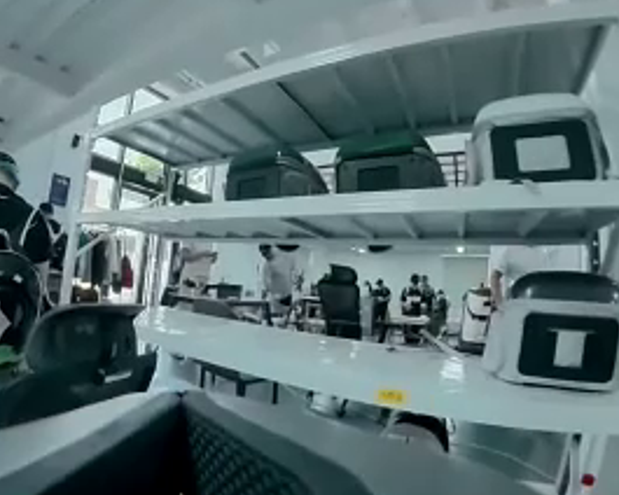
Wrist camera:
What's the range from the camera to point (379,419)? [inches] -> 99.0 in
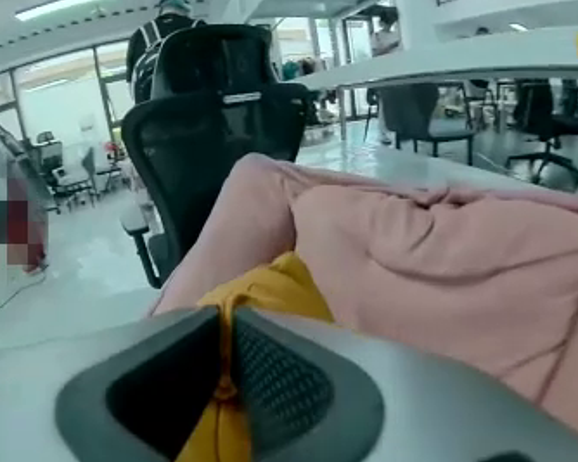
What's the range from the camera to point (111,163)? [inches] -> 129.8 in
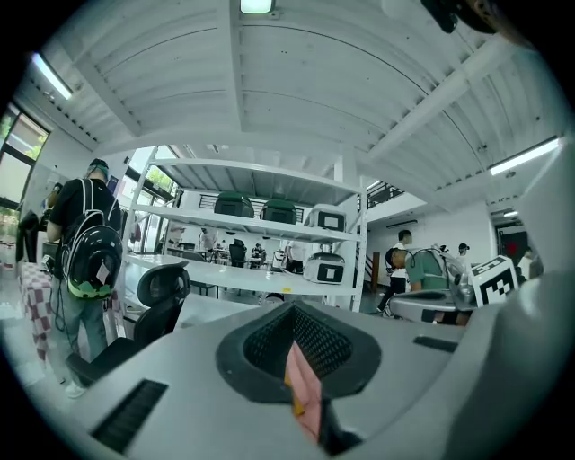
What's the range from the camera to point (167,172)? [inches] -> 41.8 in
